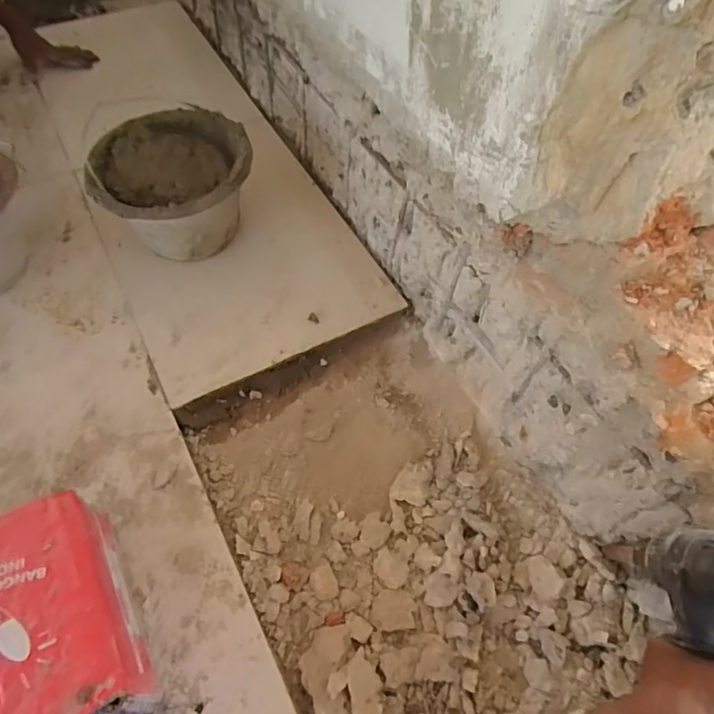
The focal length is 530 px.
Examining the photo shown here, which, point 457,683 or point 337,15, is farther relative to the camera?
point 337,15

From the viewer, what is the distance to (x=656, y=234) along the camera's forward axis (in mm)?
522

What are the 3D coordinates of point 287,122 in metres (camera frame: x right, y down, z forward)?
(-0.145, -0.488, 1.095)

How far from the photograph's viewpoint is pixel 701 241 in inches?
21.01

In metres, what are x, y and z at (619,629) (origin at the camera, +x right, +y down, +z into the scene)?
(0.308, 0.319, 0.618)

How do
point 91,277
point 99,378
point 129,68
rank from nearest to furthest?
point 99,378, point 91,277, point 129,68

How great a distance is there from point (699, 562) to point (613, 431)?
0.20m

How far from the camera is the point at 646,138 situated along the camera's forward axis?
457mm

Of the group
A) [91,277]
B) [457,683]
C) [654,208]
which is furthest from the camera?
[91,277]

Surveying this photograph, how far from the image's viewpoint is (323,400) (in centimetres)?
82.3

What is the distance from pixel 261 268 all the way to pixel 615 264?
22.67 inches

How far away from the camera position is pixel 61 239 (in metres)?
0.93

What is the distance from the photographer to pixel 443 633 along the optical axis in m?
0.64

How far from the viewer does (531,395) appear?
0.68 m

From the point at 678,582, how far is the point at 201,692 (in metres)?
0.50

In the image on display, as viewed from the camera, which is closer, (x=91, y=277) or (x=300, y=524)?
(x=300, y=524)

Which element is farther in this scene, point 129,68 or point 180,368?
point 129,68

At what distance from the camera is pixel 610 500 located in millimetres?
611

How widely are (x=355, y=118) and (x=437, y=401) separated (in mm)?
456

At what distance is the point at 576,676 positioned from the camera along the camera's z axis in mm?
598

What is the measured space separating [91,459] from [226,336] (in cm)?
26.1

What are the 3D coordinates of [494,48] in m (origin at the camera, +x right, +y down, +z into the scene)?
(0.128, -0.288, 0.491)

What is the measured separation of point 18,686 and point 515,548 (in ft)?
1.82
